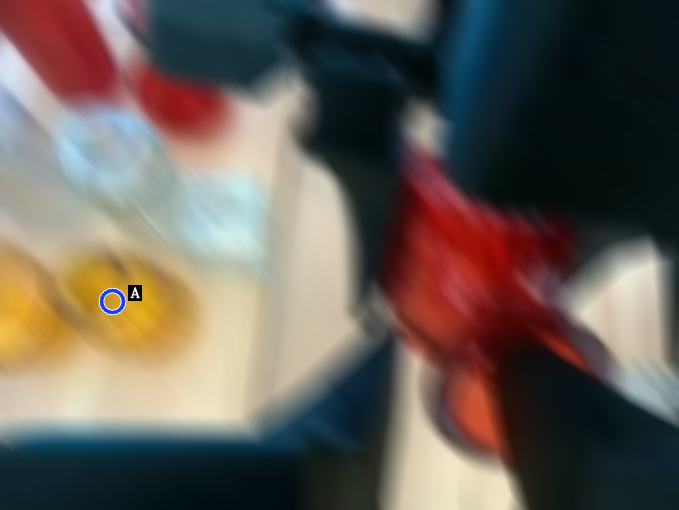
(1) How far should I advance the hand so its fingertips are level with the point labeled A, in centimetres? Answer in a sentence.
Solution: The point labeled A is 11.3 cm ahead.
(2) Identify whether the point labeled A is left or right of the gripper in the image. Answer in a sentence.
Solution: That's left.
